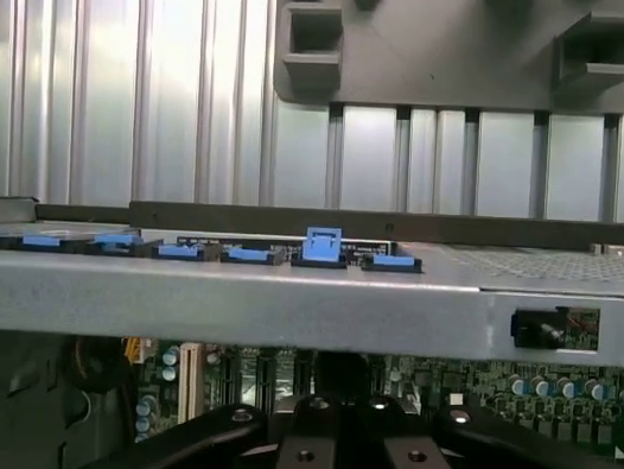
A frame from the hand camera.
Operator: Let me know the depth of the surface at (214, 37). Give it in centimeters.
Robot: About 27.7 cm from the camera.
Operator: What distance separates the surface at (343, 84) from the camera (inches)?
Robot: It's roughly 10.6 in from the lens.
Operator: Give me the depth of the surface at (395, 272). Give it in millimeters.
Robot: It's about 128 mm away.
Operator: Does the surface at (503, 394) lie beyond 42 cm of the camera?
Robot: No
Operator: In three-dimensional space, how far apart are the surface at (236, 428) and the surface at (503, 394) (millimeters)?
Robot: Around 206 mm.
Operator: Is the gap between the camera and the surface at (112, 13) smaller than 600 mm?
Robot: Yes
